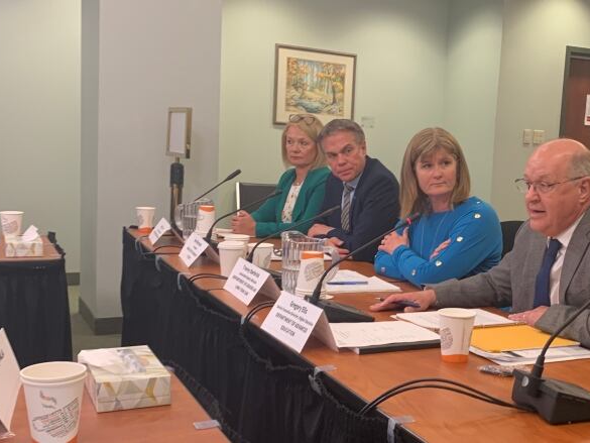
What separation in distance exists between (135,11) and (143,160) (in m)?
0.90

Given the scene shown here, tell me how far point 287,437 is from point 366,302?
473 millimetres

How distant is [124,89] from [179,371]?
208 cm

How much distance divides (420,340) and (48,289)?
5.75 feet

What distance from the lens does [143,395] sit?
110 cm

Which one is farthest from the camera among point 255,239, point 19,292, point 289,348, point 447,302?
point 255,239

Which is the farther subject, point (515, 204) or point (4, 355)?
point (515, 204)

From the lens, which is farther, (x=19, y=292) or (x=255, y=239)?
(x=255, y=239)

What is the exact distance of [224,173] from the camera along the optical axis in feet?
17.2

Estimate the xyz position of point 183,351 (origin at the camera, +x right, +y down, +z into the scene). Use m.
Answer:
(-0.43, 0.49, 2.46)

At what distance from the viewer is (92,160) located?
4087 mm

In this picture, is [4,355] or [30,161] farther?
[30,161]

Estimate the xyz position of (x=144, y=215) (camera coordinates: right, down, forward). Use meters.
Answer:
(-0.77, -0.03, 3.31)

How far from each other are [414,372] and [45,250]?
6.77 ft

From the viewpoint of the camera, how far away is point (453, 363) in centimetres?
135

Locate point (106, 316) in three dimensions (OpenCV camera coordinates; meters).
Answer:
(-1.17, 0.59, 4.02)

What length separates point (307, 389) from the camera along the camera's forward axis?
1458 millimetres

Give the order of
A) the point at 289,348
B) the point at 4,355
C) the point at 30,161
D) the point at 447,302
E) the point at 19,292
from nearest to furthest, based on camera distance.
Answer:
the point at 4,355
the point at 289,348
the point at 447,302
the point at 19,292
the point at 30,161

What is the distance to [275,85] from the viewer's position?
531 cm

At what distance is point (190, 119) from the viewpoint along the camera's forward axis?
3.74m

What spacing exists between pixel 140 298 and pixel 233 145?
2.47 metres

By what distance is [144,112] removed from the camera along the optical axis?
4.00m

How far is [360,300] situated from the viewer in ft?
6.31
